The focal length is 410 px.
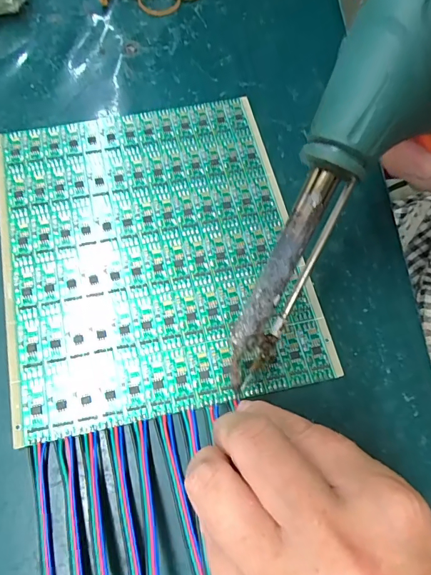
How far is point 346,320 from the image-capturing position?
22.6 centimetres

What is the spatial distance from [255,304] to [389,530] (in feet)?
0.32

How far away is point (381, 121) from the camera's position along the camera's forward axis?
0.16m

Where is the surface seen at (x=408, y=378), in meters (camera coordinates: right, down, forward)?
(0.099, 0.047, 0.214)

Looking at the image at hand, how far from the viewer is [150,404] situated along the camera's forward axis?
0.660ft

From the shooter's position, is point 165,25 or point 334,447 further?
point 165,25

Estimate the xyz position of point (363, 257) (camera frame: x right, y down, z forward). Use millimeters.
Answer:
(84, -16, 241)

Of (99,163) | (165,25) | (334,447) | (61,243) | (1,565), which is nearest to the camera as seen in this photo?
(334,447)

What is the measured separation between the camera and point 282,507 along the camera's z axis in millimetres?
124

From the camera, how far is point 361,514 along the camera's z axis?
119 millimetres

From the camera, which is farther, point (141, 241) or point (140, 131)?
point (140, 131)

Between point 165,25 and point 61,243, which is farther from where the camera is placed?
point 165,25

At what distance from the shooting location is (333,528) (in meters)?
0.12

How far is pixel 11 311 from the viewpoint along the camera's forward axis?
0.22 meters

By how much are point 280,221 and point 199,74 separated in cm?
12.7

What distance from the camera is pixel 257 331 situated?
7.25 inches

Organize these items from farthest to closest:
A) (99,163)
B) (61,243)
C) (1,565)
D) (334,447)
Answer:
(99,163)
(61,243)
(1,565)
(334,447)

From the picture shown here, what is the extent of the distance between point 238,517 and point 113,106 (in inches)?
10.17

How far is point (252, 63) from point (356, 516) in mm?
289

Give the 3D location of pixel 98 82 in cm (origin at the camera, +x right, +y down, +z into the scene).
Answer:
(-8.0, -13.9, 29.2)

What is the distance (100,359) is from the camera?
0.21m

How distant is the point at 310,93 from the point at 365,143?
14.9cm

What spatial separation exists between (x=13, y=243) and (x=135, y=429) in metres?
0.13
